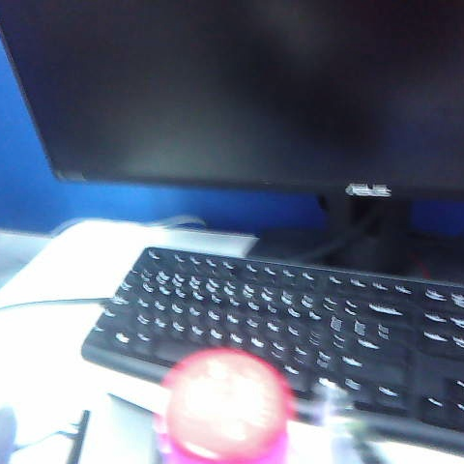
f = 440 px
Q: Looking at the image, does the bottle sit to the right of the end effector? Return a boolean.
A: true
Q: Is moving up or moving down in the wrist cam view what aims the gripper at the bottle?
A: down
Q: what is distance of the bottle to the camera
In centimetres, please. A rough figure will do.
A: 11 cm
